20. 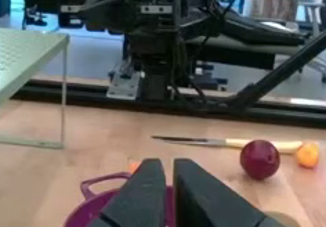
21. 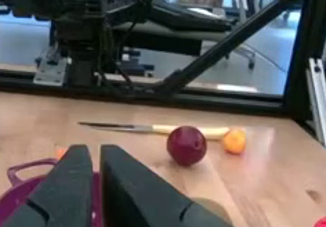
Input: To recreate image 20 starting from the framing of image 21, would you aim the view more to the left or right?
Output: left
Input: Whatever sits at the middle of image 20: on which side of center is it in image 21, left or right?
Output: left
